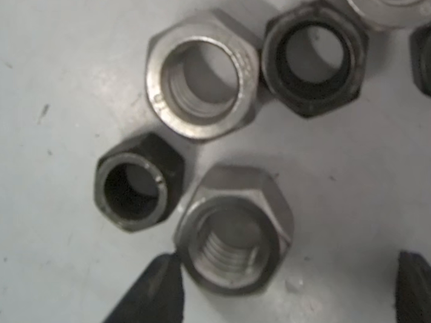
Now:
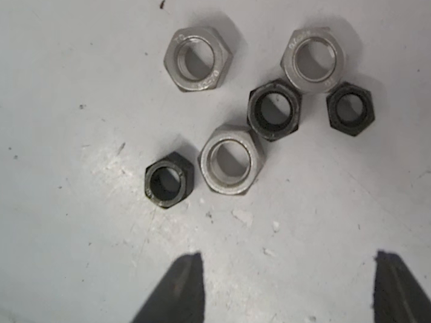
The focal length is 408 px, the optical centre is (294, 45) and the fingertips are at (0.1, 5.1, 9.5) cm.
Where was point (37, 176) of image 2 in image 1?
out of view
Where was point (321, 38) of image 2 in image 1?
out of view
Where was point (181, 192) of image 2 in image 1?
[159, 207]
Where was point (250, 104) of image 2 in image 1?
[267, 46]
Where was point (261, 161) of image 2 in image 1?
[286, 146]
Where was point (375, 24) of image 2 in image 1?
out of view
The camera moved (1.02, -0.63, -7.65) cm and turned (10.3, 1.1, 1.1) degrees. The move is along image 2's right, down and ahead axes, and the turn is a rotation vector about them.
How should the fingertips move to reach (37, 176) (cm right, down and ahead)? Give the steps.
Same point in image 1: out of view, so can't triangulate
Depth by eye ≈ 17.1 cm
Right of the camera ≈ -10.8 cm
Down from the camera ≈ 5.1 cm
Offset = (right, down, depth) − fingertips = (-10.8, 5.1, 17.1) − (0.1, 5.1, 9.5) = (-10.9, 0.0, 7.6) cm
If I closed now, would that point be between the fingertips? no
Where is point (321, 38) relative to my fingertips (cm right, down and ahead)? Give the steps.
Same point in image 1: out of view, so can't triangulate
Depth by eye ≈ 15.8 cm
Right of the camera = (x − centre x) × depth / focal length = (321 − 294) × 15.8 / 408 = 1.0 cm
Down from the camera = (y − centre y) × depth / focal length = (38 − 45) × 15.8 / 408 = -0.3 cm
Offset = (right, down, depth) − fingertips = (1.0, -0.3, 15.8) − (0.1, 5.1, 9.5) = (0.9, -5.4, 6.3) cm
If I closed now, would that point be between the fingertips? no
